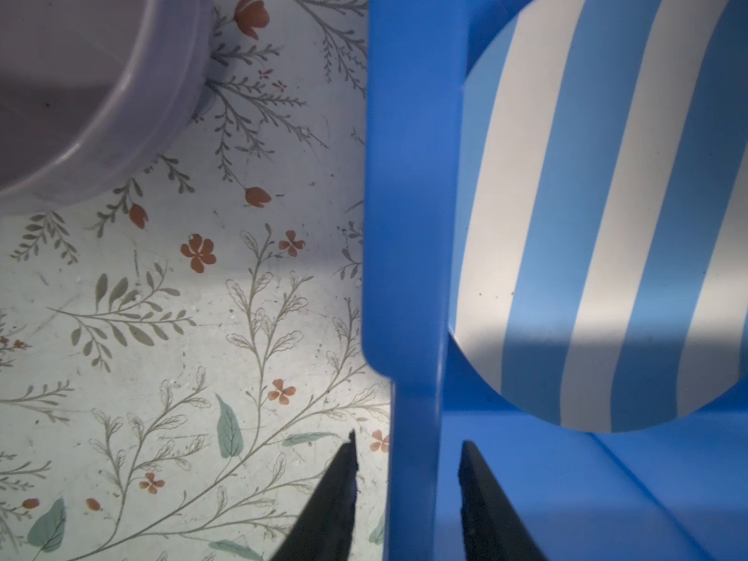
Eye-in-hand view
To land the fingertips on the lilac bowl at pixel (x=53, y=97), translate the gripper 15 centimetres left, 9 centimetres up and 10 centimetres forward.
In camera coordinates, the blue-white striped plate at pixel (x=635, y=219) has a depth of 15 centimetres.
Centering the tool tip on the blue-white striped plate at pixel (x=635, y=219) calls for a sideways translation of 11 centimetres right.
